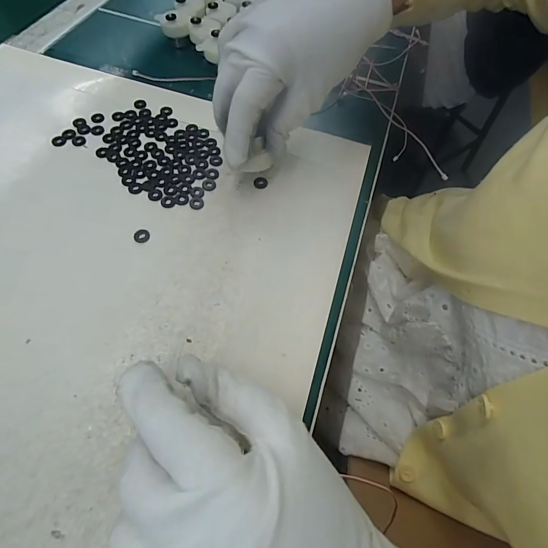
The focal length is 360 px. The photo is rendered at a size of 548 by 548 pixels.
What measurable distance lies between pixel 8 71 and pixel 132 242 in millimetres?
237

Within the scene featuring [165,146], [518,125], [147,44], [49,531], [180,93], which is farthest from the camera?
[518,125]

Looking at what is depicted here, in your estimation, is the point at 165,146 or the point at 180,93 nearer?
the point at 165,146

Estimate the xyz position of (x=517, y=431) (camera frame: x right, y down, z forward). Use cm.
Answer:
(12.9, 8.1, 20.3)

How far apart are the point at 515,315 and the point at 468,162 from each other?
1.223m

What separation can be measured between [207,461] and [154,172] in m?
0.212

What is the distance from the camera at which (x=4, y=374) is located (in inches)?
8.37

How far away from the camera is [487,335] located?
0.221 meters

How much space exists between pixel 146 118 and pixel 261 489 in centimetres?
28.8

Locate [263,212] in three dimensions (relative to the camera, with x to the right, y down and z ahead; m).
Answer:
(-0.008, -0.049, 0.272)

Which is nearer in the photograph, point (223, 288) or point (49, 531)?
point (49, 531)

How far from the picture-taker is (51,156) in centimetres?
28.0

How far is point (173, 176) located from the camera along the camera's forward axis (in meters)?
0.277

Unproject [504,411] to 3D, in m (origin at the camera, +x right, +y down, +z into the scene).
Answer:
(0.126, 0.073, 0.208)

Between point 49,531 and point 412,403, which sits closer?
point 49,531

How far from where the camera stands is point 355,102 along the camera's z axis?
1.060 ft

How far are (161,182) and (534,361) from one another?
0.265 meters

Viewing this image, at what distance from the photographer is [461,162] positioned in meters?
1.207

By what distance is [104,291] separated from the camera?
235 mm

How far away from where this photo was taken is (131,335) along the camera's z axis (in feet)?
0.741

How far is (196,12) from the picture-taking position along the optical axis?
13.26 inches

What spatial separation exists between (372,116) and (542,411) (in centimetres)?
25.7

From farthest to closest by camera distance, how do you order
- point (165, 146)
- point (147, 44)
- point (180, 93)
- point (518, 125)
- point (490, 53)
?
point (518, 125)
point (490, 53)
point (147, 44)
point (180, 93)
point (165, 146)
